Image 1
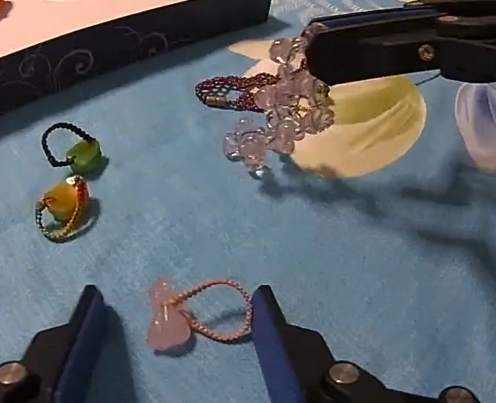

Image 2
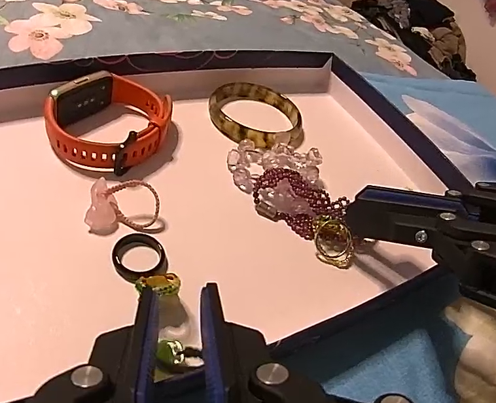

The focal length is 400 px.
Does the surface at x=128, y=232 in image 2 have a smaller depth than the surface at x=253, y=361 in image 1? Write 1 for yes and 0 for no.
0
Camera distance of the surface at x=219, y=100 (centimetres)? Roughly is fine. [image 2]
26 centimetres
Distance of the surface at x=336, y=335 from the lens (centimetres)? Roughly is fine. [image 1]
13 centimetres
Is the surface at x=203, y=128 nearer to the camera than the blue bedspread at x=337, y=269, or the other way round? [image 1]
The blue bedspread at x=337, y=269
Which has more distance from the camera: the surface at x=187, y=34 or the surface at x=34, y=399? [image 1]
The surface at x=187, y=34
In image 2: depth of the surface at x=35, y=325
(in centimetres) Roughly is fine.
13 centimetres
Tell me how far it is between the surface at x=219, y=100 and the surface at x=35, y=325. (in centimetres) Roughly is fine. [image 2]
18 centimetres
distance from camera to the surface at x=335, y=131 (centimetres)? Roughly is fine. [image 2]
28 centimetres
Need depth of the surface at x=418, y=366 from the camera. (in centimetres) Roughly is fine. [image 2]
16 centimetres
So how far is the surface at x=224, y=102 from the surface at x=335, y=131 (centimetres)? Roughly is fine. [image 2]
8 centimetres
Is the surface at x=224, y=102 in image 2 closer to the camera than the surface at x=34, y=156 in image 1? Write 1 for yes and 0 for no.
0
